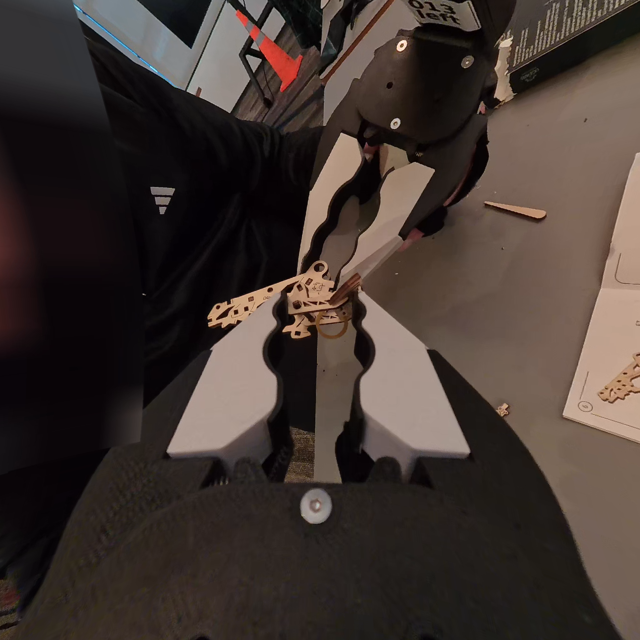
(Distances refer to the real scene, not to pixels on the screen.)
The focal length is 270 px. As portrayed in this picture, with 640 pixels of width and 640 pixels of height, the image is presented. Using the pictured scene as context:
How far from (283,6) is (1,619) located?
170.39 inches

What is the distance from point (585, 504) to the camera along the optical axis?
0.505 ft

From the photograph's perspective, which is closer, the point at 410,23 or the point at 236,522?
the point at 236,522

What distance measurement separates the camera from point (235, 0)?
259.1 cm

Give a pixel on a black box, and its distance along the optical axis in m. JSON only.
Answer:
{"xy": [571, 41], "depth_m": 0.214}

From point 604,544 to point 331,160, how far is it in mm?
273

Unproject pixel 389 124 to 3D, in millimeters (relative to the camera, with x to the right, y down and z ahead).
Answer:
(41, -117, 160)

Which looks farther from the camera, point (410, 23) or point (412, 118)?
point (410, 23)

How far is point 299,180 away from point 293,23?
198.9 cm

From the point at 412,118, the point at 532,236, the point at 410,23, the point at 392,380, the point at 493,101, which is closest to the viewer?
the point at 392,380

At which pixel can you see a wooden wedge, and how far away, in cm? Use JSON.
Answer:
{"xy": [516, 210], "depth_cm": 22.5}

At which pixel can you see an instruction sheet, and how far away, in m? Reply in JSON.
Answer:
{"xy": [616, 311], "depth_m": 0.167}

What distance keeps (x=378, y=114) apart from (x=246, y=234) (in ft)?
0.84

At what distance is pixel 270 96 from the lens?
3.42 meters

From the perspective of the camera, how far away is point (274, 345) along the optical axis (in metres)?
0.10

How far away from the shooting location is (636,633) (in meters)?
0.13

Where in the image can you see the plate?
(263,301)

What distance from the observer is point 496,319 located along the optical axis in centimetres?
21.6

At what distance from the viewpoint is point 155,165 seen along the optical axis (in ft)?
0.99

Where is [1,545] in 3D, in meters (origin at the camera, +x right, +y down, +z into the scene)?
(-0.264, 0.187, 0.222)

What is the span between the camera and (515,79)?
248 mm
